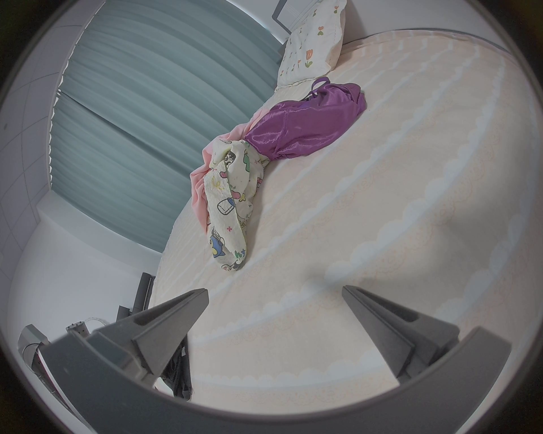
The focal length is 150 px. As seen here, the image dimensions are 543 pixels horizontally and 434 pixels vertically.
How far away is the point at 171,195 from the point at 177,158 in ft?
1.706

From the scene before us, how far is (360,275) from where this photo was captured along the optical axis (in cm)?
10.3

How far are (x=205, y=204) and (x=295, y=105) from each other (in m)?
0.264

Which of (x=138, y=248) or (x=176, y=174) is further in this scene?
(x=138, y=248)

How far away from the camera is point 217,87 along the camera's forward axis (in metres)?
0.990

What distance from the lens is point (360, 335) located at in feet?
0.261

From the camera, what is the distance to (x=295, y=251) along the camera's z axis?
0.164 meters

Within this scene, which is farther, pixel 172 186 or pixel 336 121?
pixel 172 186

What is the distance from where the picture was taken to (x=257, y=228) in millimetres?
243

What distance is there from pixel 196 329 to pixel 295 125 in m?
0.426

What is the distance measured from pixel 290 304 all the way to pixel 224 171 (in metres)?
0.225

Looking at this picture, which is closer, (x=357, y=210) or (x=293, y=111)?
(x=357, y=210)

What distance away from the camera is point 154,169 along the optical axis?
1354mm

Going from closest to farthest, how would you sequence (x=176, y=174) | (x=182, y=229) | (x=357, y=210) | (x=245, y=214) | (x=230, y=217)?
(x=357, y=210)
(x=230, y=217)
(x=245, y=214)
(x=182, y=229)
(x=176, y=174)

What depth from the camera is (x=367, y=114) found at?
0.169 meters

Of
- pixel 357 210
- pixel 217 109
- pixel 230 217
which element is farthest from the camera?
pixel 217 109

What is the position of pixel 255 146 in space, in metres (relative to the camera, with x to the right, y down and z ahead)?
(-0.030, -0.139, 0.271)

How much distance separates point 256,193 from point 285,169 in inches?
3.19

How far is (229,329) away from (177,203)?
1.973 m

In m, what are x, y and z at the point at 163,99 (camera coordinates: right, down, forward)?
(-0.997, -1.088, 0.919)

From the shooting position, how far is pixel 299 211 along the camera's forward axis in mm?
190

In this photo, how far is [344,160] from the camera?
17.0cm

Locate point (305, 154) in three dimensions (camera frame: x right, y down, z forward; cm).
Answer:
(6.0, -10.9, 24.0)
